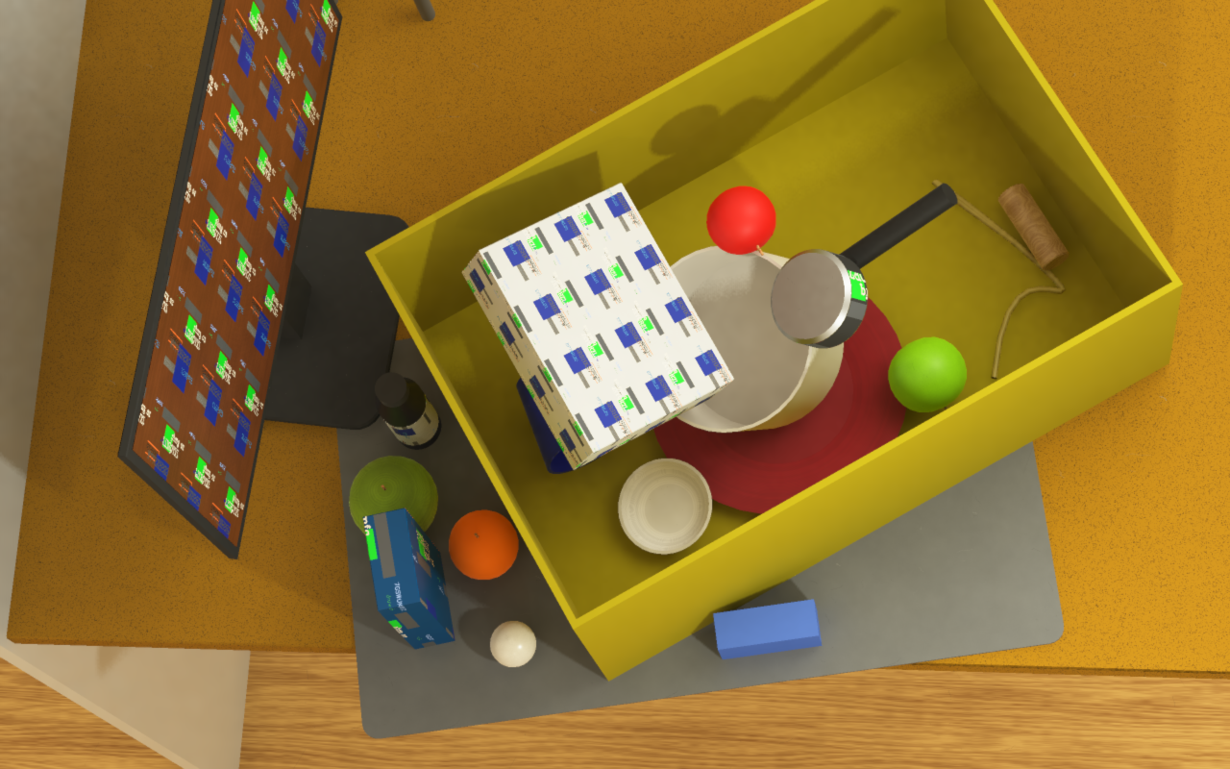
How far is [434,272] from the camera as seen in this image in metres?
2.584

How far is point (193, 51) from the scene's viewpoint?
2.824 m

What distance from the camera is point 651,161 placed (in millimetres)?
2614

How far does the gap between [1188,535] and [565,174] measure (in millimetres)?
659

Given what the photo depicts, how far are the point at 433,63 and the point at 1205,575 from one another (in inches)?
35.90

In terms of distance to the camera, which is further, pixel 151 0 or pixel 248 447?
pixel 151 0

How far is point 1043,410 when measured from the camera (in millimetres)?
2504

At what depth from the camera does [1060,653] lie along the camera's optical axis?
251.7cm

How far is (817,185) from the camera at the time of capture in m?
2.681

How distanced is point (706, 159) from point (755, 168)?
0.054m

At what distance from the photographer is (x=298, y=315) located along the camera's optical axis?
2678mm

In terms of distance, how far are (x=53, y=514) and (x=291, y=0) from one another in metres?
0.565

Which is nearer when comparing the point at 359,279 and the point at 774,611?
the point at 774,611

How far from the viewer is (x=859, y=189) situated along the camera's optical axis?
2.673 metres

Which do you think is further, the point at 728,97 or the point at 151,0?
the point at 151,0

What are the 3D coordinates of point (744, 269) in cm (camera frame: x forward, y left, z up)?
(260.3, -12.1, 10.8)

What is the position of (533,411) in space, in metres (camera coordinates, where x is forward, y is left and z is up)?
(2.581, 0.076, -0.026)
